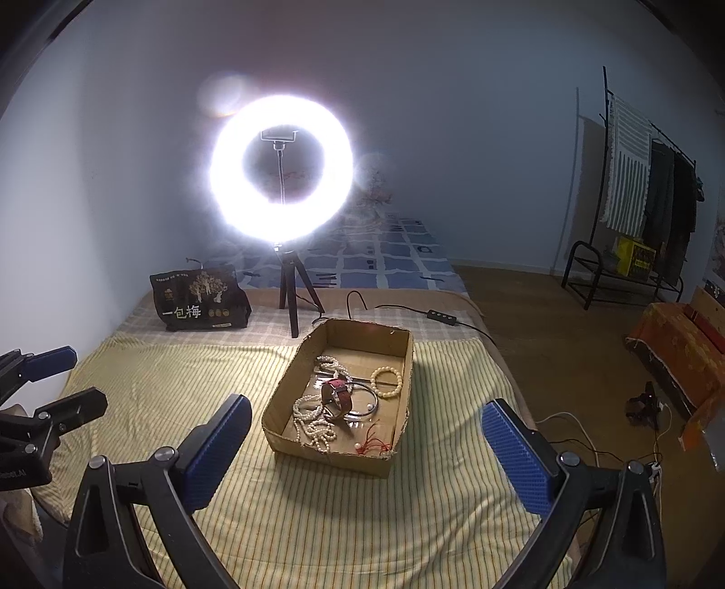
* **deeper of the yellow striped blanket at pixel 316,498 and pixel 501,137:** pixel 501,137
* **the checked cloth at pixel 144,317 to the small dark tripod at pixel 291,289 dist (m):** 0.484
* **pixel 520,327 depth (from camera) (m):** 1.250
